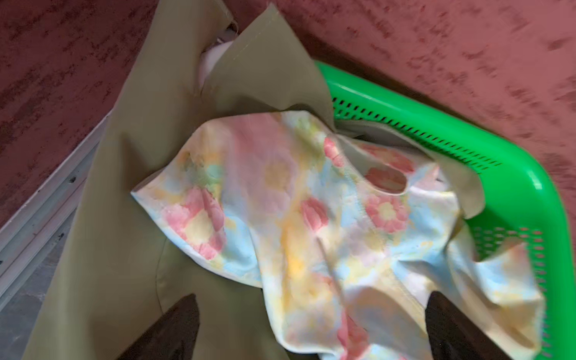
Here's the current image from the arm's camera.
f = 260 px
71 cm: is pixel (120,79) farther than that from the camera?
no

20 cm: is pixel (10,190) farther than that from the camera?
yes

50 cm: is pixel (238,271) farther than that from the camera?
no

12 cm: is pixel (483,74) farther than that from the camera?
yes

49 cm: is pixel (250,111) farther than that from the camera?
no

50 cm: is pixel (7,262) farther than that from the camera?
no

